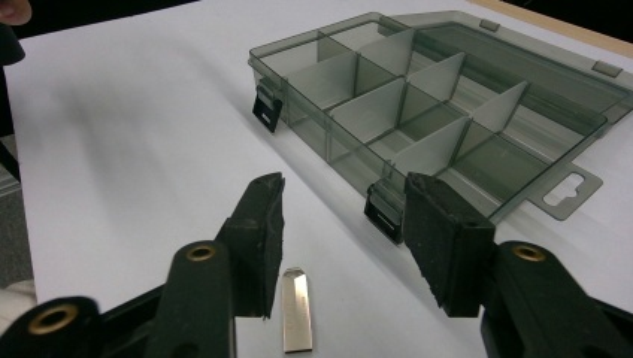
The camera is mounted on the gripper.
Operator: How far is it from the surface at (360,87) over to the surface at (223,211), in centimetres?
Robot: 14.0
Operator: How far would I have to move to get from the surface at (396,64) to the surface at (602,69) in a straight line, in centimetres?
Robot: 18.6
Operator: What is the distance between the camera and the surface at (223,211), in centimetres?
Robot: 19.1
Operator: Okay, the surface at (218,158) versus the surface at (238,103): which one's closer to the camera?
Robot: surface at (218,158)
